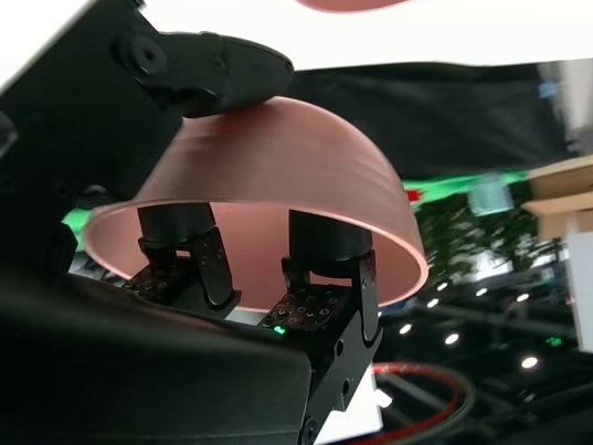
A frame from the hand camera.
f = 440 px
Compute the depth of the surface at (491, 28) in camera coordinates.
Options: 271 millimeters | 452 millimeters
452 millimeters
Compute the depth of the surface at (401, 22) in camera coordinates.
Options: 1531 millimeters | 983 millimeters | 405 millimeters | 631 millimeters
405 millimeters
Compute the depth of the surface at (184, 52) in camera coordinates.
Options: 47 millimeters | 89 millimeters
89 millimeters
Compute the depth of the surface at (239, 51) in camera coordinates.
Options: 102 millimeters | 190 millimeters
102 millimeters
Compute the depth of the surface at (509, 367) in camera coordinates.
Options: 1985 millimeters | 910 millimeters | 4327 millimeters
4327 millimeters
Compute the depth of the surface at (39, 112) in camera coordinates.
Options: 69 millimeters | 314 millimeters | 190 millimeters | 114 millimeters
69 millimeters
